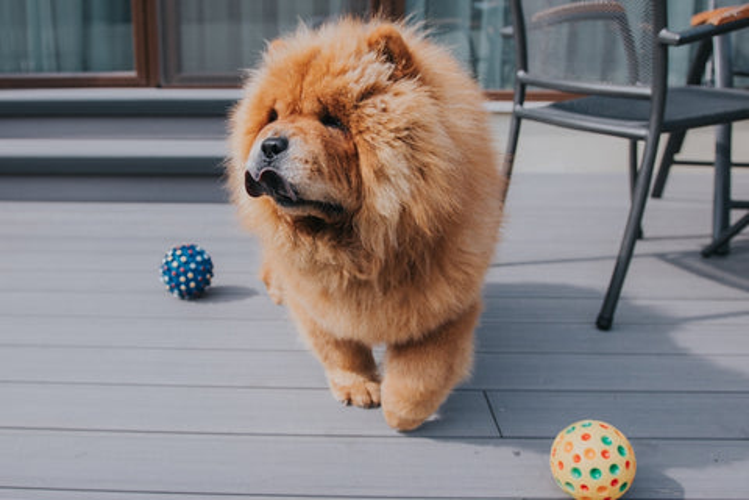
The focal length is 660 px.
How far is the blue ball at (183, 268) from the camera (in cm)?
193.5
